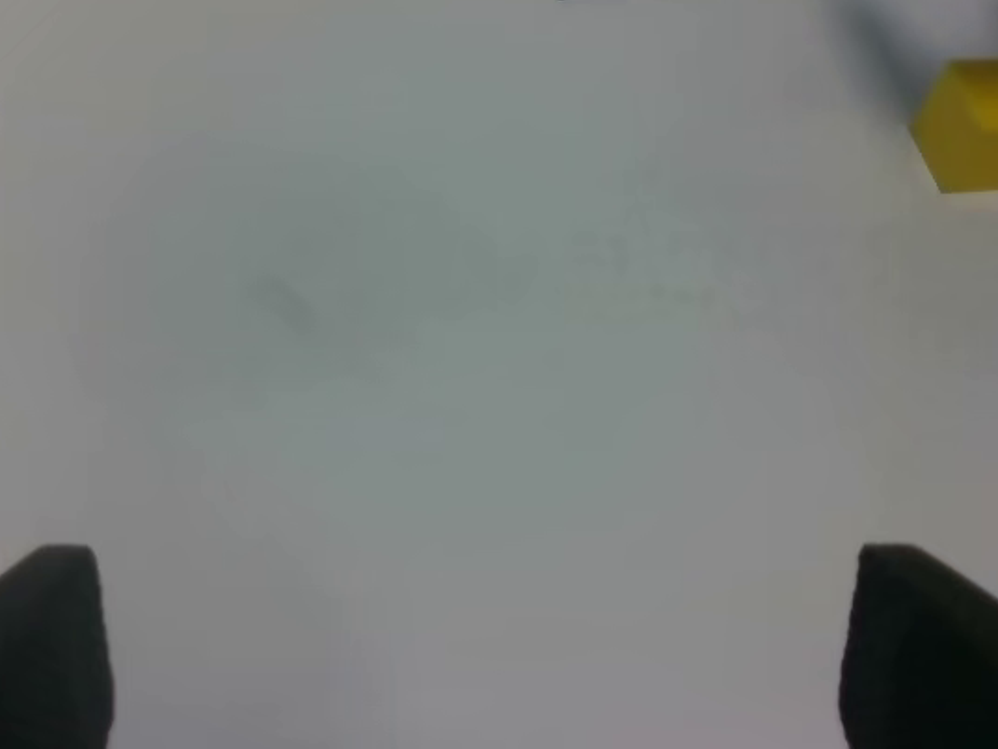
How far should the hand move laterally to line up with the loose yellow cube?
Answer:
20.0 centimeters to the right
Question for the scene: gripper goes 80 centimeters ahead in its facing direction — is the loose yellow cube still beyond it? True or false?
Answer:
False
